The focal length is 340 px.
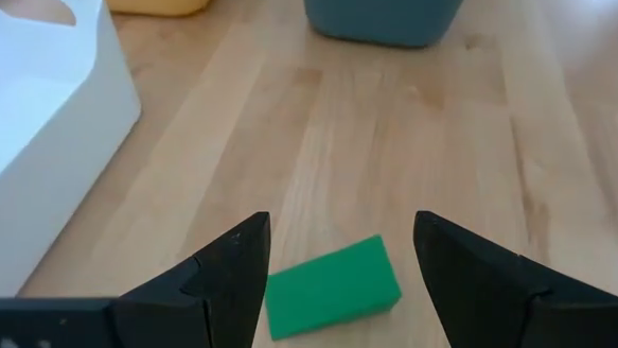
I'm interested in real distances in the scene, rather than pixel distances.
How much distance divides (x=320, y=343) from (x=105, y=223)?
0.14 metres

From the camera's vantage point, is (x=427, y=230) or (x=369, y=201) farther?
(x=369, y=201)

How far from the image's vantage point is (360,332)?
0.16 m

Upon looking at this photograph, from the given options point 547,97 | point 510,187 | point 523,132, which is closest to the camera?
point 510,187

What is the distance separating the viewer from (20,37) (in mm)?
230

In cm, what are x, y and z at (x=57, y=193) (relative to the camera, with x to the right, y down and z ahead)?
(-13.2, 1.0, 17.8)

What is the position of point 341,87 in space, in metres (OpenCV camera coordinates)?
(0.025, -0.066, 0.260)

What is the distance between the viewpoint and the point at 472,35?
0.986ft

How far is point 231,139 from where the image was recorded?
9.06 inches

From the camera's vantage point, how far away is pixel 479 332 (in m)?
0.07

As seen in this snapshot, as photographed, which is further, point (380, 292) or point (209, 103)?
point (209, 103)

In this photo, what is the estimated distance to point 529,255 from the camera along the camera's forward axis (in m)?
0.18

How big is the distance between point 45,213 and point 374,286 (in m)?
0.17

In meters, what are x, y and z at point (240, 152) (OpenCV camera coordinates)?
(-0.045, -0.014, 0.224)

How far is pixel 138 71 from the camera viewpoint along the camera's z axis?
270mm

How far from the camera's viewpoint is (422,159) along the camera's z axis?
0.22 meters

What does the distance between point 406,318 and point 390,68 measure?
189 mm

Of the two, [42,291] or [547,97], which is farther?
[547,97]

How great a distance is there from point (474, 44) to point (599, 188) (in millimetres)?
152

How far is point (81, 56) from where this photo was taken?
234 millimetres

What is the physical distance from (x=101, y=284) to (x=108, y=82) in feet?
0.37

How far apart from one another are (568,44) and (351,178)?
0.24 m

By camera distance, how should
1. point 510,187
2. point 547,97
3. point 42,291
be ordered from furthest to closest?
point 547,97 → point 510,187 → point 42,291
